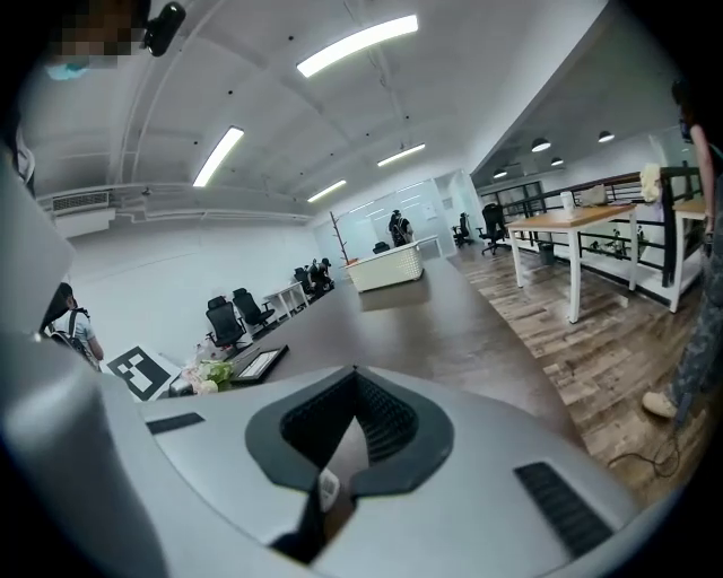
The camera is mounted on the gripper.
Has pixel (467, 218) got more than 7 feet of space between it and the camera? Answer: yes
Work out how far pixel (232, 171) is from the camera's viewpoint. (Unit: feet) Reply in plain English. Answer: Approximately 10 feet.
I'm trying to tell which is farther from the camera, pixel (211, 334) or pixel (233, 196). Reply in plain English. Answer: Pixel (233, 196), it's more distant.
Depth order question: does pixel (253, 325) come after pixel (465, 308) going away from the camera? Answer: yes
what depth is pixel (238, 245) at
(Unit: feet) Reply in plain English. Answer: Close to 12 feet.
